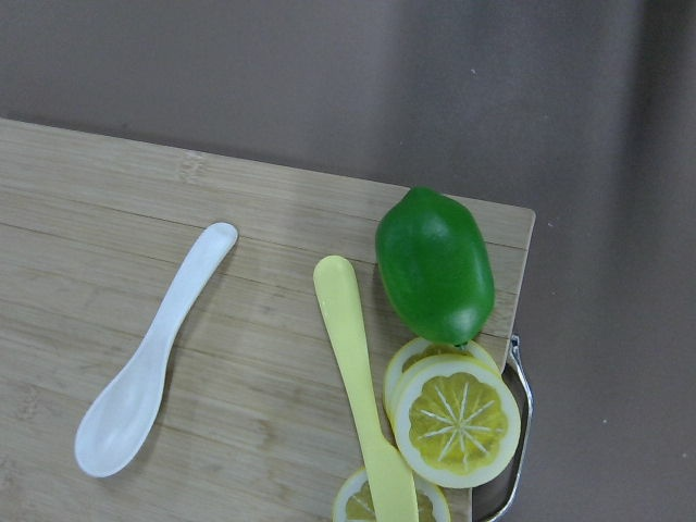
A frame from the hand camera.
- Looking from the camera, how much further away is the point at column 103, row 369 than the point at column 625, row 467? [centimeters]
- 3.8 cm
- How far does the point at column 67, row 433 lie from the point of view of this shot? [centimeters]
- 29.0 cm
- What's the camera depth reading for the point at column 518, row 273? [centimeters]
- 24.8 cm
- Which is nearest the camera out of the point at column 486, row 27 and the point at column 457, row 475?
- the point at column 457, row 475
- Compute the norm of the vector from the point at column 67, row 433 to the point at column 103, row 369. [centimeters]
- 4.4 cm
- Work out how far the point at column 563, row 151 is from the camera's viewpoint. [centimeters]
- 26.1 cm
- What's the straight distance from the point at column 625, row 467 over to the point at column 518, row 273? [centimeters]
- 11.1 cm
